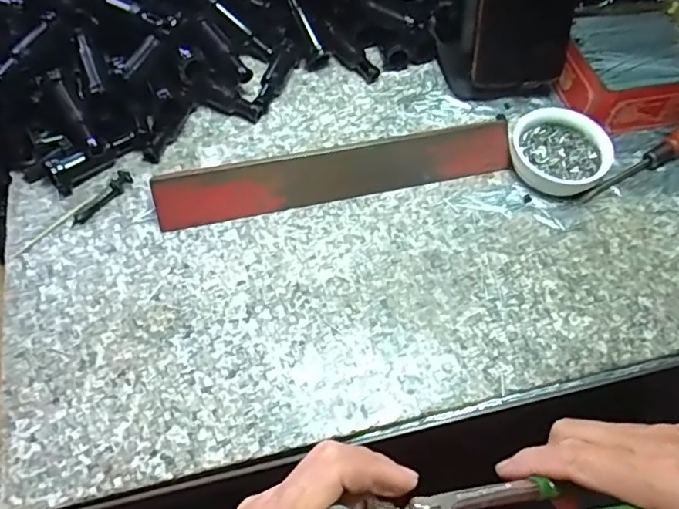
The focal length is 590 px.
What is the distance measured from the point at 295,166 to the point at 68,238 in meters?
0.162

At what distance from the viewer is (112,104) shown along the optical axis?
43.2cm

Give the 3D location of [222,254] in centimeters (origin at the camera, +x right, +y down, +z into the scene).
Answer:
(-7.9, 0.0, 40.0)

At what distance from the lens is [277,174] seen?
41.8 centimetres

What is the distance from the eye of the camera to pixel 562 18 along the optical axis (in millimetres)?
461

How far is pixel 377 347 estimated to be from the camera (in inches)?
14.49

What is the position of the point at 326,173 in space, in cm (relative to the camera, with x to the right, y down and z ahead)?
(-0.9, -5.9, 42.7)

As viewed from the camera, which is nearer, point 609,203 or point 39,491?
point 39,491

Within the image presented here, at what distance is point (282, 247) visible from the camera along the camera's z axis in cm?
40.5

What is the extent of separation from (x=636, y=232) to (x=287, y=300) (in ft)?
0.854

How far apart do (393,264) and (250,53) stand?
0.773 feet

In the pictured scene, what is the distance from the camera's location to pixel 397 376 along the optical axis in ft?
1.173

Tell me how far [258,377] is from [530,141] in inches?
10.91

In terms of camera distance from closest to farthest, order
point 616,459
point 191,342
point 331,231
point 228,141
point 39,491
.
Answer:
point 616,459 → point 39,491 → point 191,342 → point 331,231 → point 228,141

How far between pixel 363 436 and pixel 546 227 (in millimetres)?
203

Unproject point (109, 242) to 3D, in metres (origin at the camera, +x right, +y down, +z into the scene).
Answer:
(-0.156, -0.008, 0.403)

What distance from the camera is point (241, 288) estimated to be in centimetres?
38.6

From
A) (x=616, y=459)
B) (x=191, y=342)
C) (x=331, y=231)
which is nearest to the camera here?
(x=616, y=459)

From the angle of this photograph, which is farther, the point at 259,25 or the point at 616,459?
the point at 259,25

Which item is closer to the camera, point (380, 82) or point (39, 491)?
point (39, 491)

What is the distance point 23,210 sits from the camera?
415 mm

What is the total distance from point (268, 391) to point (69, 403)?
0.114m

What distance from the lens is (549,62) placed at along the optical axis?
1.564 feet
